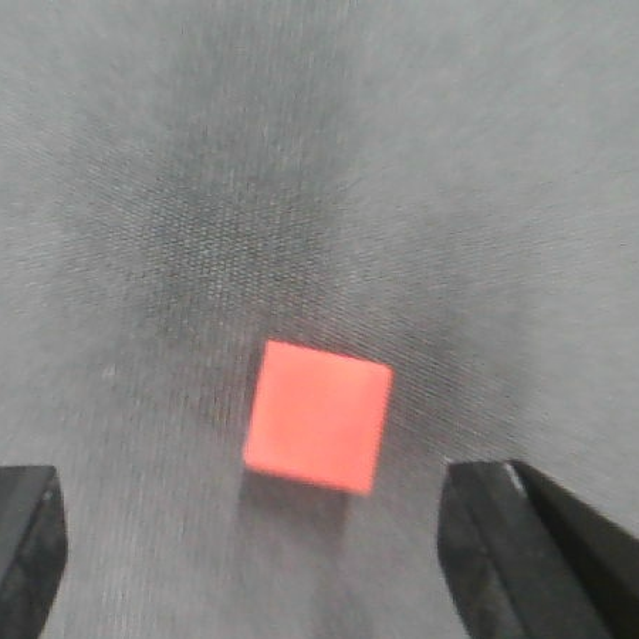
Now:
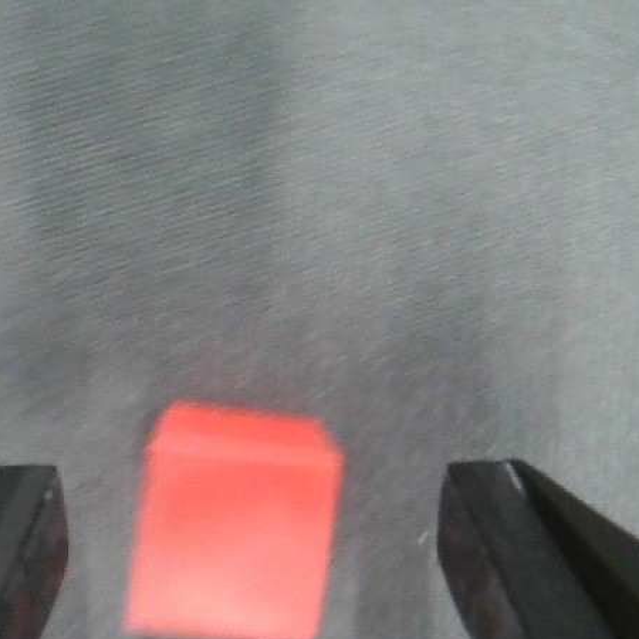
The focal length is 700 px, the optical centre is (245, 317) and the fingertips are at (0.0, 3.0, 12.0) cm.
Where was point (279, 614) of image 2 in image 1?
[343, 472]
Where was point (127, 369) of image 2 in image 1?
[245, 319]
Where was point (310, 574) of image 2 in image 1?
[367, 449]
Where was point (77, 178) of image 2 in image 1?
[219, 190]
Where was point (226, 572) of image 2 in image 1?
[310, 440]
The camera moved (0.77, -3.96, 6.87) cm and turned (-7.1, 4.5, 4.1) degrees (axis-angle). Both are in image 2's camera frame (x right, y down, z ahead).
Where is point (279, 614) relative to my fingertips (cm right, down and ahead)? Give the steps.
Same point in image 1: (343, 472)
Lens distortion: small
With the camera's turn undone = (343, 472) rotated by (7.1, -4.5, -4.1) degrees = (294, 377)
Disparity in y = 377 - 614 = -237 px
Pixels from centre = 377 - 317 = 60 px
Depth = (focal length * move down - pixels from centre * move ahead) / disparity = (700 * (-3.96) - 60 * 6.87) / (-237) = (-2772 - 412.2) / (-237) = -3184.2 / (-237) = 13.4 cm
Right of the camera = (x - centre x) * depth / focal length = (279 - 245) * 13.4 / 700 = 0.7 cm
Down from the camera = (y - centre y) * depth / focal length = (614 - 317) * 13.4 / 700 = 5.7 cm
Offset = (right, down, depth) - fingertips = (0.7, 5.7, 13.4) - (0.0, 3.0, 12.0) = (0.7, 2.7, 1.4) cm
Between the fingers? no
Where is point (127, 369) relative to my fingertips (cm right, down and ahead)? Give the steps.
Same point in image 1: (245, 319)
Lens distortion: small
With the camera's turn undone = (245, 319) rotated by (7.1, -4.5, -4.1) degrees = (187, 234)
Disparity in y = 234 - 369 = -135 px
Pixels from centre = 234 - 317 = -83 px
Depth = (focal length * move down - pixels from centre * move ahead) / disparity = (700 * (-3.96) - (-83) * 6.87) / (-135) = (-2772 - (-570.21)) / (-135) = -2201.79 / (-135) = 16.3 cm
Right of the camera = (x - centre x) * depth / focal length = (127 - 245) * 16.3 / 700 = -2.7 cm
Down from the camera = (y - centre y) * depth / focal length = (369 - 317) * 16.3 / 700 = 1.2 cm
Offset = (right, down, depth) - fingertips = (-2.7, 1.2, 16.3) - (0.0, 3.0, 12.0) = (-2.7, -1.8, 4.3) cm
Between the fingers? no
